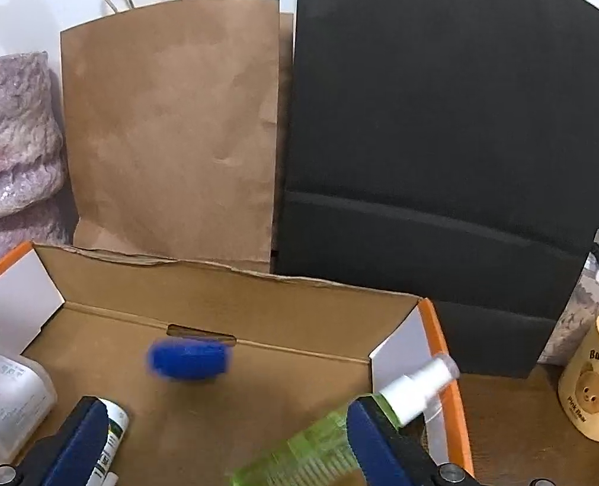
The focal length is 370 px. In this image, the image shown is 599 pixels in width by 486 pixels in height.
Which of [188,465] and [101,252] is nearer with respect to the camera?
[188,465]

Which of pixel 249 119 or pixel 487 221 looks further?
pixel 249 119

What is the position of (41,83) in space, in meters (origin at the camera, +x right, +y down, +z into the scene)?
(-0.217, -0.156, 0.243)

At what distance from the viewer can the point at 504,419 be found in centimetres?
23.6

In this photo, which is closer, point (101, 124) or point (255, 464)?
point (255, 464)

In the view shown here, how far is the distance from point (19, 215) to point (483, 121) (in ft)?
1.254

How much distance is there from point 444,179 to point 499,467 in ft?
0.662

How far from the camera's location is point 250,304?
10.20 inches

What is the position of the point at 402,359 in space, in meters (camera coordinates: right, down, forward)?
(0.071, 0.074, 0.228)

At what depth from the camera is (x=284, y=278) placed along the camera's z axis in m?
0.246

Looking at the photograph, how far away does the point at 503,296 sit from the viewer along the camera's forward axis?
252 mm

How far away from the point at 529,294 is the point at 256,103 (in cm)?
25.4

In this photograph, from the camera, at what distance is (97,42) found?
0.243 meters

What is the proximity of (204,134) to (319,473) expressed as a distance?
237 mm

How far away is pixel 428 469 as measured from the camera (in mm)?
71

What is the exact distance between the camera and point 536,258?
0.777ft

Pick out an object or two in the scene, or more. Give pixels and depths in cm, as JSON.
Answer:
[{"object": "brown paper bag", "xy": [174, 135], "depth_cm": 26.1}, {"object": "green spray bottle", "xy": [311, 455], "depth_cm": 15.5}, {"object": "black bag", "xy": [453, 135], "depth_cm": 21.2}, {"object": "purple vase", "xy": [0, 148], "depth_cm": 22.0}, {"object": "blue ball", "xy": [189, 359], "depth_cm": 21.9}, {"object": "open cardboard box", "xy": [234, 283], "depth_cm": 25.2}]

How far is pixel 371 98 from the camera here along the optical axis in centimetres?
20.7
